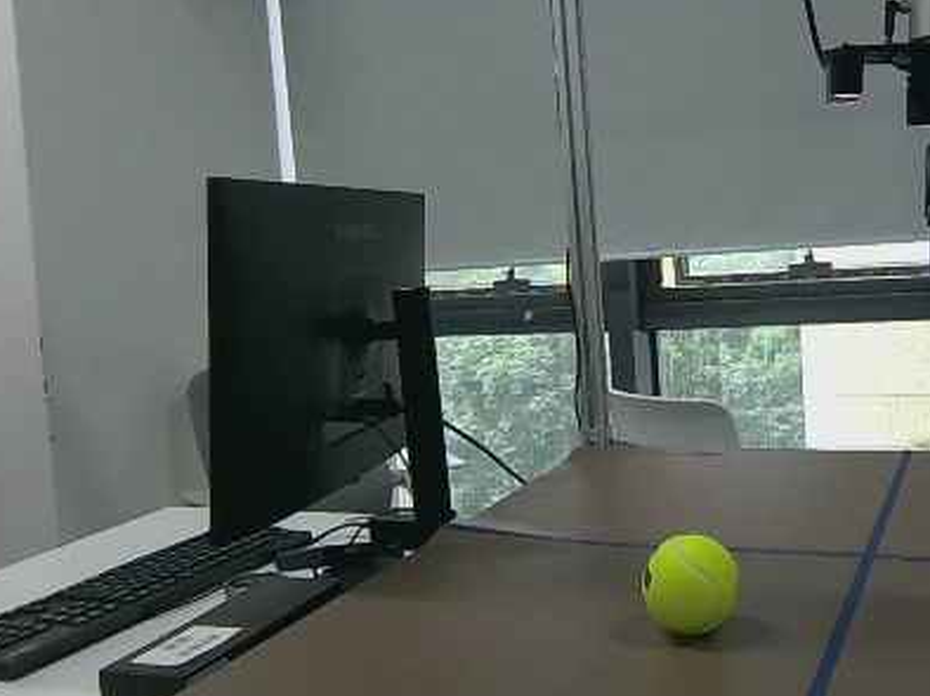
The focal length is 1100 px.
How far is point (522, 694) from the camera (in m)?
0.680
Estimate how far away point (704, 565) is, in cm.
74.5
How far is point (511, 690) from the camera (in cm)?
68.9
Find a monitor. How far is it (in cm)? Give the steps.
Position in the image: (322, 345)
Opposite edges: (330, 187), (330, 491)
Span in pixels = 491 − 187 = 304 px
Actual span ≈ 31.1 cm
Distance from the camera = focal length × actual span / span in pixels = 1100 × 31.1 / 304 = 112.5 cm
